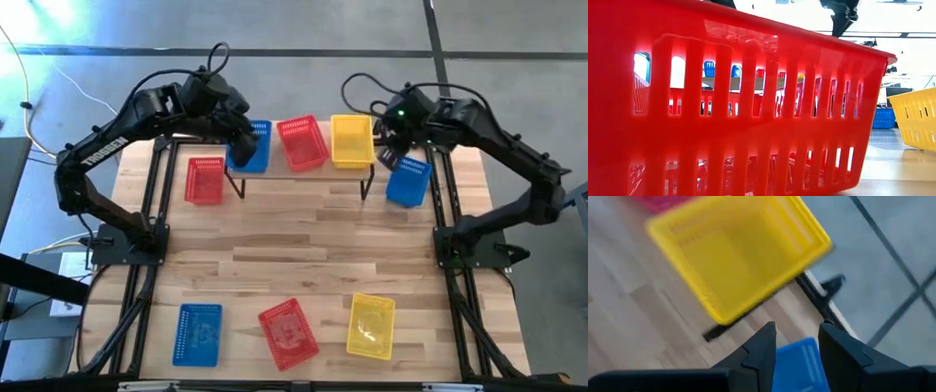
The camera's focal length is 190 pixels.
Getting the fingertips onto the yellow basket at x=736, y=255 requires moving 3 inches to the left, 1 inch up and 6 inches forward.
